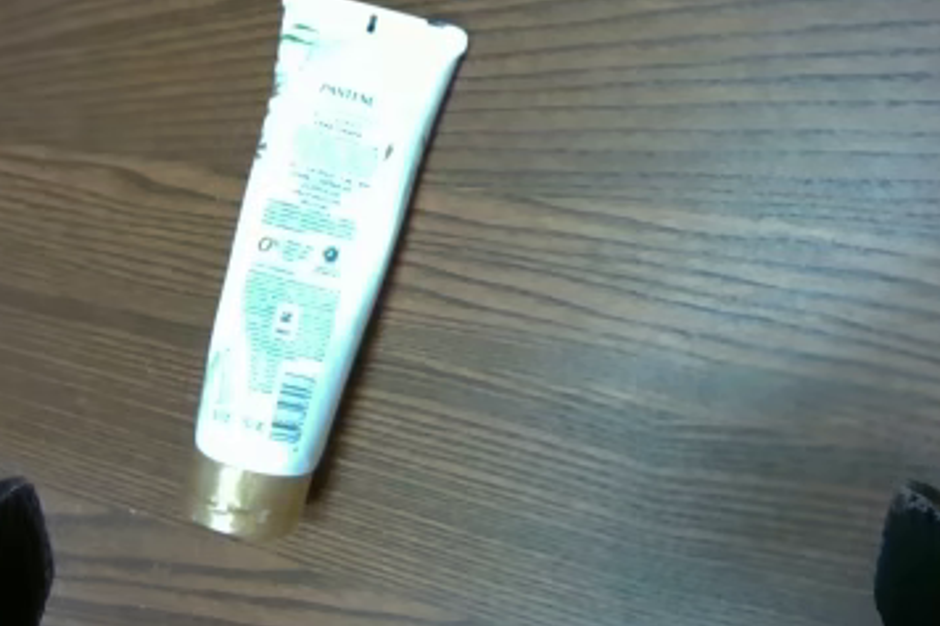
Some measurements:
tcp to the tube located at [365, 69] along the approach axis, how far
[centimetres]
26.7cm
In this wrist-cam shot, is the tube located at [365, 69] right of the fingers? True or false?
False
